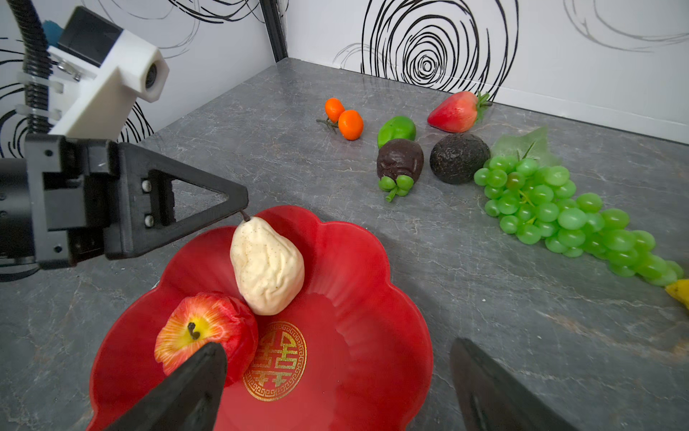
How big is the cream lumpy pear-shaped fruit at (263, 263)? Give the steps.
True size ≈ 7.7 cm
Edges: (238, 225), (289, 302)
Size in the image = sqrt((289 - 238)^2 + (302 - 225)^2) = 92 px
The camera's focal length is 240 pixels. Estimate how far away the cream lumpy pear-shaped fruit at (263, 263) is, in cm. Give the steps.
Distance from the camera = focal length * true size / size in the image = 240 * 7.7 / 92 = 20.1 cm
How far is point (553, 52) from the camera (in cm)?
38.2
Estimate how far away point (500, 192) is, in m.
0.266
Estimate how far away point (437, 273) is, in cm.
25.3
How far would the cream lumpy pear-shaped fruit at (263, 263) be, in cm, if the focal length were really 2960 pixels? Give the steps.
Distance from the camera = focal length * true size / size in the image = 2960 * 7.7 / 92 = 247.7 cm
